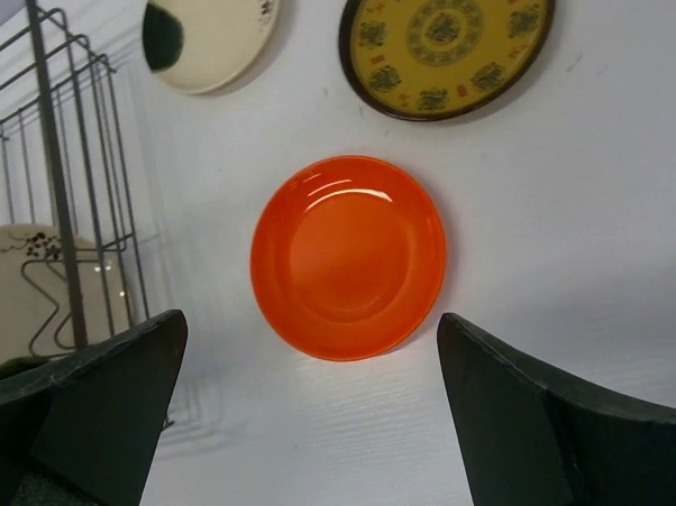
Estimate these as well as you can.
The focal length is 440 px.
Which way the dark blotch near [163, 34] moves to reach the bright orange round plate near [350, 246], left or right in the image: right.
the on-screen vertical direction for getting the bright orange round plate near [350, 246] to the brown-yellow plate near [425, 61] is up
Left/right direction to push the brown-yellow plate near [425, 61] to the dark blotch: left.
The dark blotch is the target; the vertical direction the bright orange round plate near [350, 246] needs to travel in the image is up.
